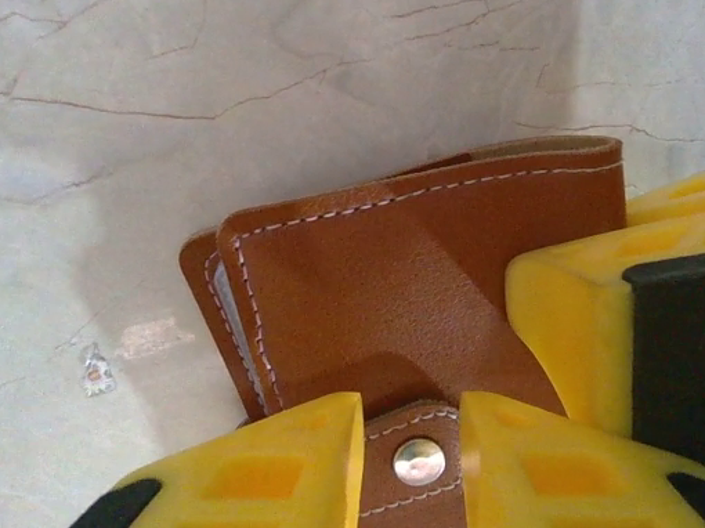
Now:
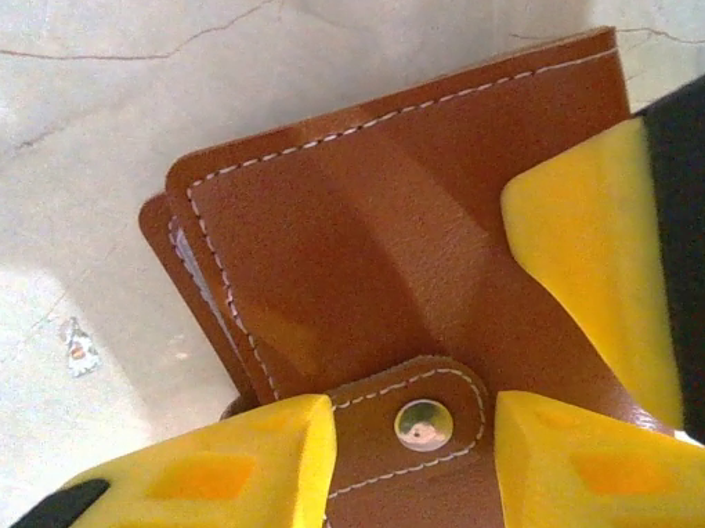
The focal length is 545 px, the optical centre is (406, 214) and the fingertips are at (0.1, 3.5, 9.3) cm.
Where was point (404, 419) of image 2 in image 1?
[402, 456]
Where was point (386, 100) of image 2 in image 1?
[418, 178]
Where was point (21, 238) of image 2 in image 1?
[57, 268]
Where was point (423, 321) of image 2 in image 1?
[427, 370]
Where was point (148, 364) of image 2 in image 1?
[161, 389]
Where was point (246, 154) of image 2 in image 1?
[291, 214]
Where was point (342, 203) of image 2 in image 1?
[369, 263]
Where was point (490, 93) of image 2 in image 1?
[508, 182]
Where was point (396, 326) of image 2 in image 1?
[403, 374]
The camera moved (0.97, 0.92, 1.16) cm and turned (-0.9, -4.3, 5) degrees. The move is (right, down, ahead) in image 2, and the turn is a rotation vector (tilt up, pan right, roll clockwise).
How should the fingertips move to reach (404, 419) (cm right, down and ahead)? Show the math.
In image 1: (402, 456)
Lens distortion: small
Without the rotation = (402, 456) rotated by (0.9, 4.3, -5) degrees = (463, 444)
Disparity in x = 463 - 404 = 59 px
Pixels from centre = 463 - 406 = 57 px
Depth = (focal length · move right - pixels from centre · move ahead) / disparity = (545 · 0.97 - 57 · 1.16) / 59 = (528.65 - 66.12) / 59 = 462.53 / 59 = 7.8 cm
Right of the camera = (x - centre x) · depth / focal length = (404 - 406) · 7.8 / 545 = 0.0 cm
Down from the camera = (y - centre y) · depth / focal length = (419 - 214) · 7.8 / 545 = 2.9 cm
Offset = (right, down, depth) - fingertips = (0.0, 2.9, 7.8) - (0.1, 3.5, 9.3) = (-0.1, -0.6, -1.5) cm
Between the fingers? maybe
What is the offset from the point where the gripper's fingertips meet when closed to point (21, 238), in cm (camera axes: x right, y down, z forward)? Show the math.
In image 1: (57, 268)
Lens distortion: small
Without the rotation = (57, 268) rotated by (0.9, 4.3, -5) degrees = (118, 284)
Disparity in x = 118 - 21 = 97 px
Pixels from centre = 118 - 406 = -288 px
Depth = (focal length · move right - pixels from centre · move ahead) / disparity = (545 · 0.97 - (-288) · 1.16) / 97 = (528.65 - (-334.08)) / 97 = 862.73 / 97 = 8.9 cm
Right of the camera = (x - centre x) · depth / focal length = (21 - 406) · 8.9 / 545 = -6.3 cm
Down from the camera = (y - centre y) · depth / focal length = (238 - 214) · 8.9 / 545 = 0.4 cm
Offset = (right, down, depth) - fingertips = (-6.3, 0.4, 8.9) - (0.1, 3.5, 9.3) = (-6.4, -3.1, -0.4) cm
Between the fingers? no
